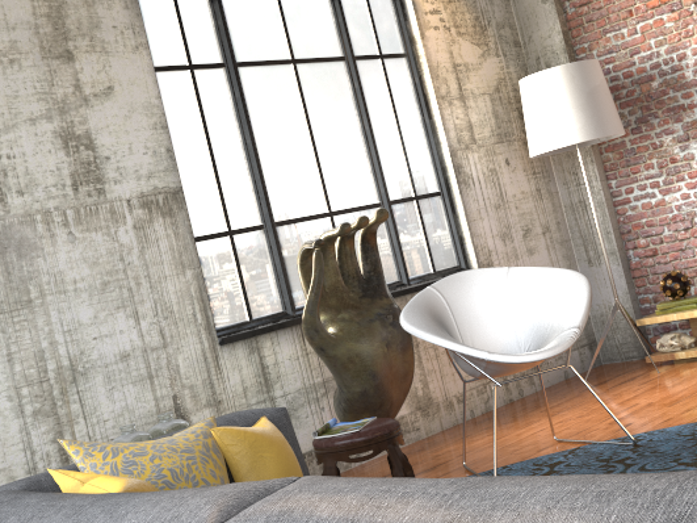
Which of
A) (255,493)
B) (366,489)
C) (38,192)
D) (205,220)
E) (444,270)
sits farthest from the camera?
(444,270)

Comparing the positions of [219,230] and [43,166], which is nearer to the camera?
[43,166]

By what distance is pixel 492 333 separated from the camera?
643cm

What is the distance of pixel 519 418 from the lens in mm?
7653

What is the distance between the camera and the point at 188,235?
21.7ft

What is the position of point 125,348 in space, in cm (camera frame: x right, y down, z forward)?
(-119, 47, 618)

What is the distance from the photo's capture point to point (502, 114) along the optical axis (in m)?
9.02

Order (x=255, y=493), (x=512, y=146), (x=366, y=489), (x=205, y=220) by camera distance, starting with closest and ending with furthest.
(x=366, y=489)
(x=255, y=493)
(x=205, y=220)
(x=512, y=146)

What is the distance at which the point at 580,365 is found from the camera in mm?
9146

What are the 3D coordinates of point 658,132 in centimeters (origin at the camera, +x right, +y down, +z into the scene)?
(230, -97, 885)

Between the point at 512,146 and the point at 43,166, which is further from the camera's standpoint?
the point at 512,146

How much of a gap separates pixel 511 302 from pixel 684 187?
2942 mm

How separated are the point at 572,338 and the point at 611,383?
100 inches

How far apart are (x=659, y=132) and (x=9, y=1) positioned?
4994 millimetres

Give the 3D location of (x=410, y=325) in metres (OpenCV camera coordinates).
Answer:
(0.31, 0.32, 5.99)

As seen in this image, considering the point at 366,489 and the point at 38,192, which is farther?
the point at 38,192

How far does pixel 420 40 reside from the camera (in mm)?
8481

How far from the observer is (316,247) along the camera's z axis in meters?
6.48

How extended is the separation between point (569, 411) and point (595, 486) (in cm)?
601

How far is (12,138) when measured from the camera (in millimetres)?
5897

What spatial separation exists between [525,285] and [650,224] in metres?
2.91

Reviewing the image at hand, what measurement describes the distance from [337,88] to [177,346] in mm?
2375

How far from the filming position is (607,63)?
9.02 metres
